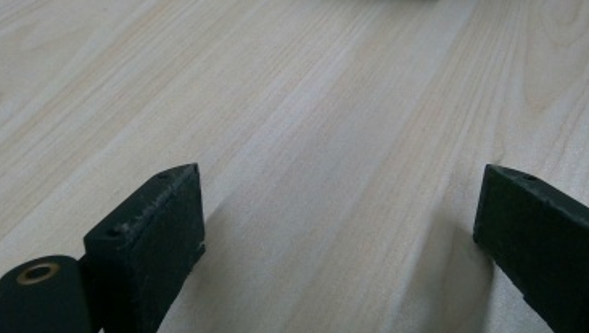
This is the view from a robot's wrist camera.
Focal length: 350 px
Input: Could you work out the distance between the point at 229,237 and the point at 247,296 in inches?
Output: 0.7 inches
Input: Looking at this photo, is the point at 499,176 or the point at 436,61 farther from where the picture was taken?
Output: The point at 436,61
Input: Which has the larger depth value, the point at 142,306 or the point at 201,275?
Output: The point at 201,275
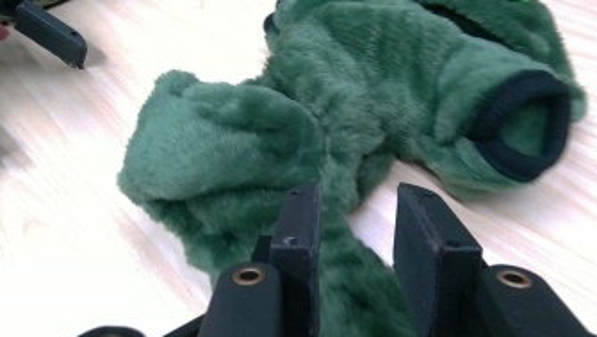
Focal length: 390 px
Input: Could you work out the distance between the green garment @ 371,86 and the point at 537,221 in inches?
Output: 3.7 inches
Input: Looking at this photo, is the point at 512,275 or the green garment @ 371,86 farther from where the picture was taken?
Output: The green garment @ 371,86
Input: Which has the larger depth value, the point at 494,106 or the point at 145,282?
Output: The point at 145,282
